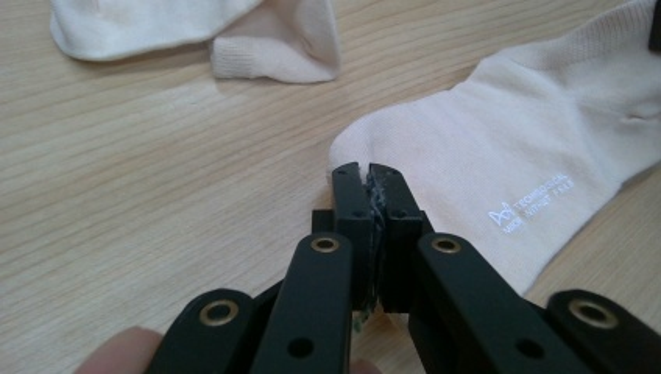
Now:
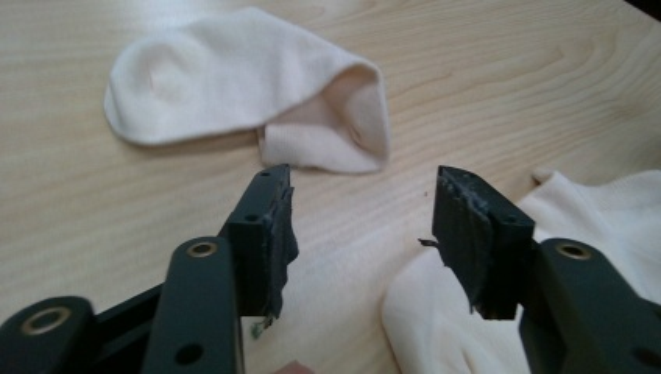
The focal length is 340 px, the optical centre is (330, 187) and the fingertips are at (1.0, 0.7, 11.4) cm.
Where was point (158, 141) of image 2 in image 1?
[106, 56]
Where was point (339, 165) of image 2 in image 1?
[290, 75]
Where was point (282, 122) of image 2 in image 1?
[231, 34]
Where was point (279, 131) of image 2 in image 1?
[228, 43]
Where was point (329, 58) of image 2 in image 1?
out of view
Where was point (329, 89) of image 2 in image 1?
[276, 0]
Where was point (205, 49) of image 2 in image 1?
out of view
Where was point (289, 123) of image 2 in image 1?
[238, 35]
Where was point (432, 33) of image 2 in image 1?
out of view
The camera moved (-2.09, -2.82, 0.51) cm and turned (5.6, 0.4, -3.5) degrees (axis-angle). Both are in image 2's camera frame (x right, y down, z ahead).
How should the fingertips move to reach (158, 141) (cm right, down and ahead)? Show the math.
In image 1: (106, 56)
Lens distortion: small
Corrected for the turn = (106, 56) rotated by (-5.6, -0.4, 3.5) degrees = (117, 79)
Parallax in y = 79 - 141 = -62 px
Pixels from centre = 79 - 187 = -108 px
Depth = (focal length · move down - pixels from centre · move ahead) / parallax = (340 · (-2.82) - (-108) · 0.51) / (-62) = (-958.8 - (-55.08)) / (-62) = -903.72 / (-62) = 14.6 cm
Right of the camera = (x - centre x) · depth / focal length = (158 - 330) · 14.6 / 340 = -7.4 cm
Down from the camera = (y - centre y) · depth / focal length = (141 - 187) · 14.6 / 340 = -2.0 cm
From the fingertips = (right, down, depth) - fingertips = (-7.4, -2.0, 14.6) - (1.0, 0.7, 11.4) = (-8.4, -2.7, 3.2) cm
If I closed now, would that point be between the fingertips? no
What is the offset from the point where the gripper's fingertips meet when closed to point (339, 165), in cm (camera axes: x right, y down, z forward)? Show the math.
In image 1: (290, 75)
Lens distortion: small
Corrected for the turn = (290, 75) rotated by (-5.6, -0.4, 3.5) degrees = (294, 108)
Parallax in y = 108 - 165 = -57 px
Pixels from centre = 108 - 187 = -79 px
Depth = (focal length · move down - pixels from centre · move ahead) / parallax = (340 · (-2.82) - (-79) · 0.51) / (-57) = (-958.8 - (-40.29)) / (-57) = -918.51 / (-57) = 16.1 cm
Right of the camera = (x - centre x) · depth / focal length = (339 - 330) · 16.1 / 340 = 0.4 cm
Down from the camera = (y - centre y) · depth / focal length = (165 - 187) · 16.1 / 340 = -1.0 cm
From the fingertips = (right, down, depth) - fingertips = (0.4, -1.0, 16.1) - (1.0, 0.7, 11.4) = (-0.6, -1.7, 4.7) cm
If I closed now, would that point be between the fingertips? no
